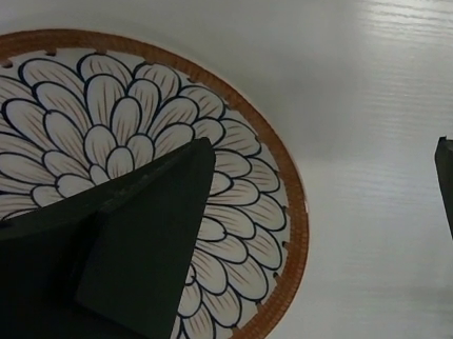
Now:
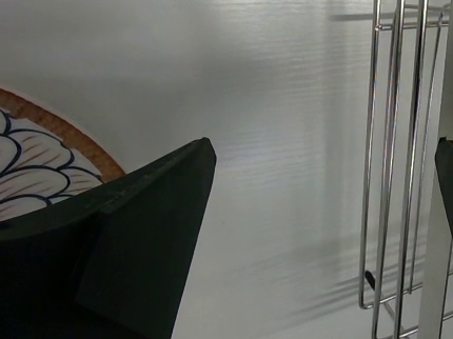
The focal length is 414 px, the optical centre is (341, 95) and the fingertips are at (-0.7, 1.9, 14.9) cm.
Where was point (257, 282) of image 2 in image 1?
[375, 307]
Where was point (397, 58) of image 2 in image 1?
out of view
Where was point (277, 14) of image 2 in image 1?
[442, 55]
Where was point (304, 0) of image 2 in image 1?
out of view
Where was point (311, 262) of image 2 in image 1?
[430, 305]
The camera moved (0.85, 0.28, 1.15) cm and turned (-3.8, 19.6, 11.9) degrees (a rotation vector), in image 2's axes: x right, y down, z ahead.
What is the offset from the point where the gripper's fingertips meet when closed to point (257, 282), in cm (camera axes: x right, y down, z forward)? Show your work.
Match in image 1: (375, 307)
Lens distortion: small, but the parallax is too slight for a reliable depth
Depth ~ 26.0 cm
Right of the camera ~ -5.3 cm
Down from the camera ~ 11.9 cm
Offset = (right, down, depth) - fingertips = (-5.3, 11.9, 26.0) - (-0.7, 1.9, 14.9) = (-4.6, 10.0, 11.1) cm
If I closed now, would that point be between the fingertips? no
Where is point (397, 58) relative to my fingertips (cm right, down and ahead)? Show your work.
Match in image 1: out of view, so can't triangulate
Depth ~ 24.4 cm
Right of the camera = (x - centre x) * depth / focal length = (397 - 341) * 24.4 / 414 = 3.3 cm
Down from the camera = (y - centre y) * depth / focal length = (58 - 95) * 24.4 / 414 = -2.2 cm
Offset = (right, down, depth) - fingertips = (3.3, -2.2, 24.4) - (-0.7, 1.9, 14.9) = (4.0, -4.1, 9.5) cm
If I closed now, would that point be between the fingertips? no
